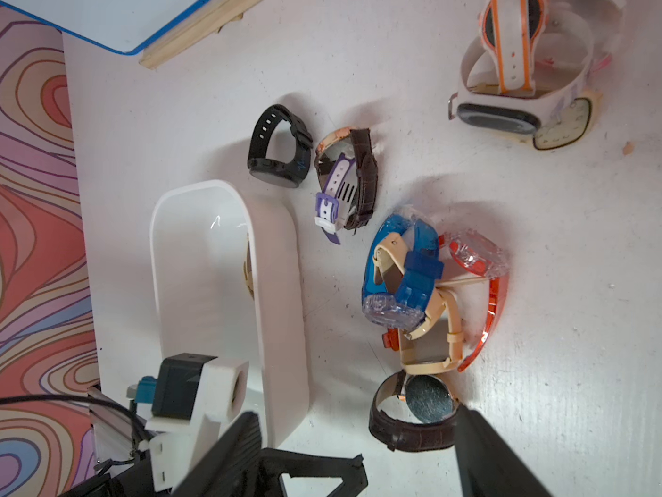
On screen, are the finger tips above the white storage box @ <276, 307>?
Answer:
No.
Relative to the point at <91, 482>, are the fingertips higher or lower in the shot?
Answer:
The fingertips are higher in the shot.
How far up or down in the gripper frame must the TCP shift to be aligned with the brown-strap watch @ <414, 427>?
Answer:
The gripper's vertical error to the brown-strap watch @ <414, 427>, expressed in its own frame, is 10.8 centimeters down.
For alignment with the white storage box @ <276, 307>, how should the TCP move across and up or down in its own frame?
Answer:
Move the gripper 7.8 centimeters left and 7.8 centimeters down.
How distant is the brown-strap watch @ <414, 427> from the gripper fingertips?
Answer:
roughly 13.7 centimeters
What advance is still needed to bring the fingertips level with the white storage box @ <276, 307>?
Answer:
The white storage box @ <276, 307>: 16.0 centimeters.
